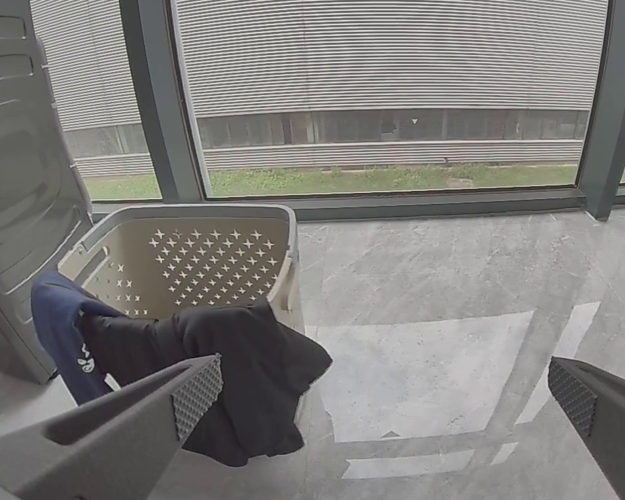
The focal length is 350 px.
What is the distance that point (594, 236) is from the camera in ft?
3.108

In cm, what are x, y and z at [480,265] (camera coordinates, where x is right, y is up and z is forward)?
(47.1, -5.7, 93.8)

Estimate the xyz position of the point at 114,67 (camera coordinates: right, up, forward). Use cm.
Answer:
(-67.9, 56.5, 101.4)

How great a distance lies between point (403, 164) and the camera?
3.777 ft

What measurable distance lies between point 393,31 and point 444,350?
877 mm

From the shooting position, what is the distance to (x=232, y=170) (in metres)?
1.228

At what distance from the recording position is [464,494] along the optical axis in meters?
0.502

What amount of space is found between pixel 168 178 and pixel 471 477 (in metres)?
1.091

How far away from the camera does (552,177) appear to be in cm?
111.8

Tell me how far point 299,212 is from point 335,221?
0.125 meters

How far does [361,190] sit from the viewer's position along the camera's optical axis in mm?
1228

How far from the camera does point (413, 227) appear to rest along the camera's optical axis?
44.36 inches

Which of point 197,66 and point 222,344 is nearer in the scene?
point 222,344

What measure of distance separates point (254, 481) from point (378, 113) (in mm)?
1008

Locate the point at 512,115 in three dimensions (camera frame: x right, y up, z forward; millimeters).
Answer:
(661, 434, 998)

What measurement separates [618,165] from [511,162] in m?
0.382

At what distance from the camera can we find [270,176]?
1.231 meters

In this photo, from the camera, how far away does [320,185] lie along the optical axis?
1232 mm

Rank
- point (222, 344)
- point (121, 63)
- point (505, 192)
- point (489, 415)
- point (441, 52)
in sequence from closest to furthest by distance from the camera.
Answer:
point (222, 344) → point (489, 415) → point (441, 52) → point (121, 63) → point (505, 192)

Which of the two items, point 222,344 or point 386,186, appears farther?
point 386,186

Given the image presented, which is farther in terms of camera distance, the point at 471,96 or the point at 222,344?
the point at 471,96

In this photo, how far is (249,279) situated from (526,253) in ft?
2.598

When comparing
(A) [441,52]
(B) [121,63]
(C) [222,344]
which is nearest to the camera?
(C) [222,344]
